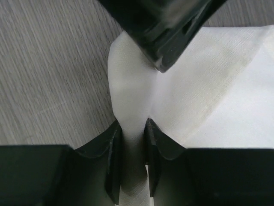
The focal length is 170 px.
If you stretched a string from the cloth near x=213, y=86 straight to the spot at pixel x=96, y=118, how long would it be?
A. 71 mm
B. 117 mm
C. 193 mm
B
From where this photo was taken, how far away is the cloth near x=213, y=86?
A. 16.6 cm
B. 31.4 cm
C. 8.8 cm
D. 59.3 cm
A
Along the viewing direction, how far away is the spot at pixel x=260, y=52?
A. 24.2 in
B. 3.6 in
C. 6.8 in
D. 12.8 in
C
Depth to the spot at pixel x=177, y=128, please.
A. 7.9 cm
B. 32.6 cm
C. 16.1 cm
C
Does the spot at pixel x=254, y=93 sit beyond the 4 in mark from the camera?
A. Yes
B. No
A
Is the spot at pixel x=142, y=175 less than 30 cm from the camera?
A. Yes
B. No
A
